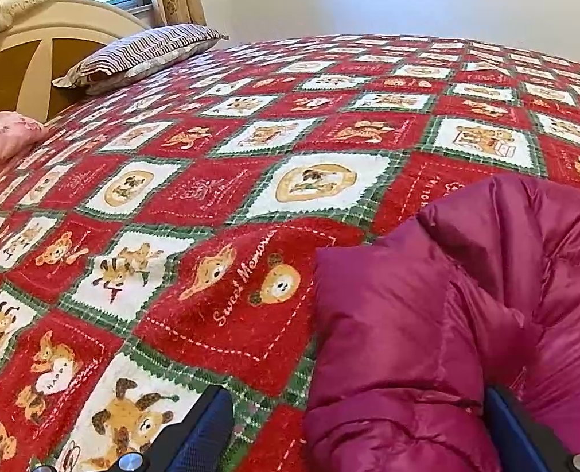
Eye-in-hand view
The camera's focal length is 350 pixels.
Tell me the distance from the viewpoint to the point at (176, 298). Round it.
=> Approximately 0.17 meters.
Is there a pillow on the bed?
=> Yes, there is a pillow near the headboard.
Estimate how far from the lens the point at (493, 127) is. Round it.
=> Approximately 0.26 meters.
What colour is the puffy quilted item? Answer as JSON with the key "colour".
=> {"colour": "magenta"}
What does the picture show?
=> A gripper reaches over a bed with a patchwork cover of teddy bear designs, with a puffy quilted item lying on it and a striped pillow by the headboard.
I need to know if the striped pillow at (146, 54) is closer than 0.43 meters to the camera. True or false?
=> False.
